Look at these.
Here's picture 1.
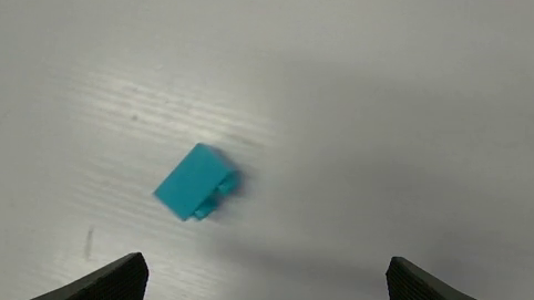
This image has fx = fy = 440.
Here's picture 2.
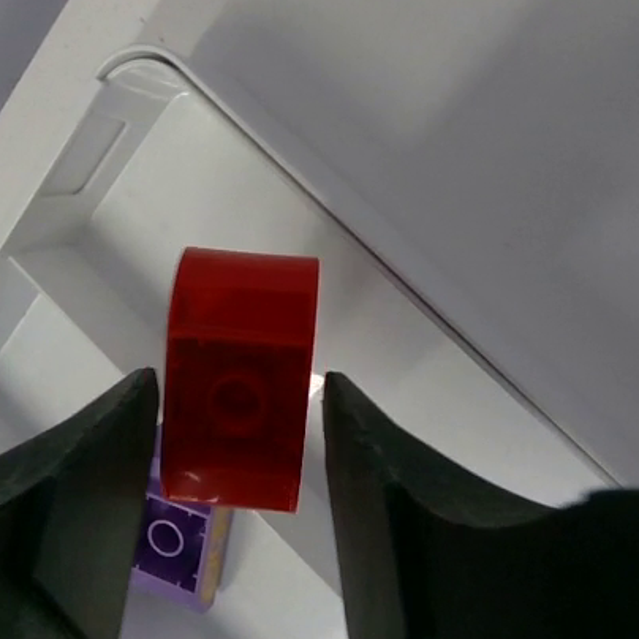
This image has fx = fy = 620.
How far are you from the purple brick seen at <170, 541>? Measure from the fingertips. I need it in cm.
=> 8.9 centimeters
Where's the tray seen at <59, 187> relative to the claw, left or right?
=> left
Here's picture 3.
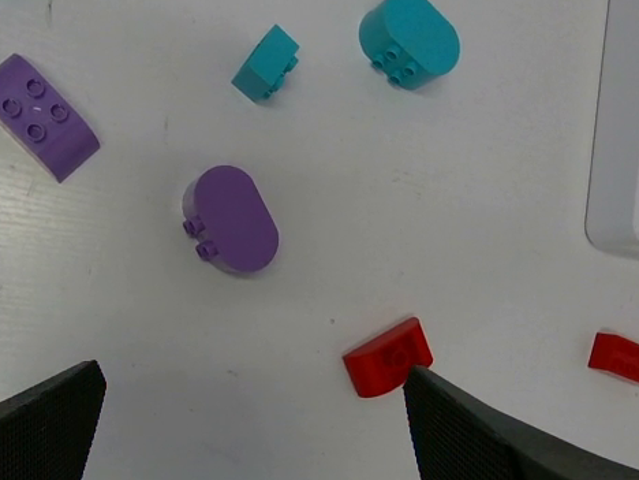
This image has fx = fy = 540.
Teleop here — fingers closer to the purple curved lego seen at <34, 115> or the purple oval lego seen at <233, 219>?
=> the purple oval lego
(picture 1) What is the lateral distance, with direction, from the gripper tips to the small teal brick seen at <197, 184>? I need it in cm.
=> left 3.2 centimeters
